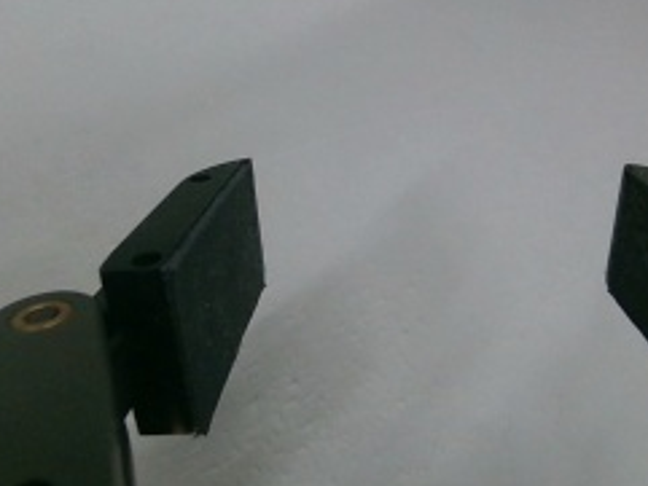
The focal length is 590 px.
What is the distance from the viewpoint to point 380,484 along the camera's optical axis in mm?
123

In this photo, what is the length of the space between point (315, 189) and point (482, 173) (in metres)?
0.049

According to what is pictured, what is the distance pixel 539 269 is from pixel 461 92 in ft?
0.207

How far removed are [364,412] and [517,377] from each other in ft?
0.126

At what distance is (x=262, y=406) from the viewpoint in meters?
0.128

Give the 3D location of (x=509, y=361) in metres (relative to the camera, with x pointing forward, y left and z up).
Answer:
(0.138, -0.045, -0.029)

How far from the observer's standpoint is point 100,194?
14.6 cm

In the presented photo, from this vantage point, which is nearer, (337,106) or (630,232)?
(630,232)

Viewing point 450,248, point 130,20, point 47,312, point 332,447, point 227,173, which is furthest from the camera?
point 130,20

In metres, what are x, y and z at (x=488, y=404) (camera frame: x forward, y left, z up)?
(0.133, -0.038, -0.037)

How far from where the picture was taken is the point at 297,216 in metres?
0.150

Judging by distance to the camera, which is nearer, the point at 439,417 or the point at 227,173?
the point at 227,173

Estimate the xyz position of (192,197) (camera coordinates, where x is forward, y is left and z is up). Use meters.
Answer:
(0.092, 0.020, 0.007)

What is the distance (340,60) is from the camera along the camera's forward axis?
0.582 ft

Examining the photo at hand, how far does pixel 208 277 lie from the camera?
0.086 m

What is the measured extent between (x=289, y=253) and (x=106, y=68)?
73 millimetres

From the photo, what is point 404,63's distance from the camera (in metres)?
0.181

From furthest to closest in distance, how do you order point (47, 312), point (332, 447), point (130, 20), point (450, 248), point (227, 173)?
point (130, 20) → point (450, 248) → point (332, 447) → point (227, 173) → point (47, 312)

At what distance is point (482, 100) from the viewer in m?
0.178

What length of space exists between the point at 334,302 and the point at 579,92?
115 mm

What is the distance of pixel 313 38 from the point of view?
0.590ft

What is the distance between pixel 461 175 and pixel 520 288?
0.121ft

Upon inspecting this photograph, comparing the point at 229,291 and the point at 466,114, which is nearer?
the point at 229,291
